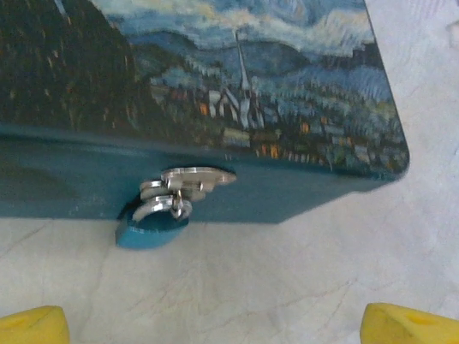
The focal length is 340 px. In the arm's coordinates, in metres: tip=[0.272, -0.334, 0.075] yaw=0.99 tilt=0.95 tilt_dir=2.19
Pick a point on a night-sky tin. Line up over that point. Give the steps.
Night-sky tin: pixel (199, 67)
Spot straight below the gripper: (152, 329)
Offset right in the image ≈ -0.014 m (measured parallel to the ground, though from here the point appears right of the landing spot)
Offset up in the image ≈ 0.067 m
Image right, in the arm's axes = (cos(yaw), sin(yaw)) = (cos(0.99), sin(0.99)) = (0.549, 0.836)
Image up, in the arm's axes = (-sin(yaw), cos(yaw)) = (-0.836, 0.549)
Move = offset right × image right + offset up × image up = -0.014 × (0.549, 0.836) + 0.067 × (-0.836, 0.549) = (-0.064, 0.025) m
Goal = tip + move = (0.272, -0.334) + (-0.064, 0.025) = (0.208, -0.309) m
Distance to move = √((-0.064)² + 0.025²) = 0.069 m
Lined up before moving (within 0.02 m)? 0.069 ≥ 0.02, so no
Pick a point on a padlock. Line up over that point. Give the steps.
Padlock: pixel (150, 227)
Spot straight below the gripper: (152, 329)
Offset right in the image ≈ -0.012 m
Offset up in the image ≈ 0.034 m
Image right, in the arm's axes = (cos(yaw), sin(yaw)) = (cos(0.99), sin(0.99)) = (0.549, 0.836)
Image up, in the arm's axes = (-sin(yaw), cos(yaw)) = (-0.836, 0.549)
Move = offset right × image right + offset up × image up = -0.012 × (0.549, 0.836) + 0.034 × (-0.836, 0.549) = (-0.035, 0.009) m
Goal = tip + move = (0.272, -0.334) + (-0.035, 0.009) = (0.237, -0.325) m
Distance to move = √((-0.035)² + 0.009²) = 0.036 m
Lined up before moving (within 0.02 m)? 0.036 ≥ 0.02, so no
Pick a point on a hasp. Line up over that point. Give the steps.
Hasp: pixel (195, 175)
Spot straight below the gripper: (152, 329)
Offset right in the image ≈ -0.011 m (measured parallel to the ground, though from here the point appears right of the landing spot)
Offset up in the image ≈ 0.038 m
Image right, in the arm's axes = (cos(yaw), sin(yaw)) = (cos(0.99), sin(0.99)) = (0.549, 0.836)
Image up, in the arm's axes = (-sin(yaw), cos(yaw)) = (-0.836, 0.549)
Move = offset right × image right + offset up × image up = -0.011 × (0.549, 0.836) + 0.038 × (-0.836, 0.549) = (-0.038, 0.012) m
Goal = tip + move = (0.272, -0.334) + (-0.038, 0.012) = (0.234, -0.322) m
Distance to move = √((-0.038)² + 0.012²) = 0.040 m
Lined up before moving (within 0.02 m)? 0.040 ≥ 0.02, so no
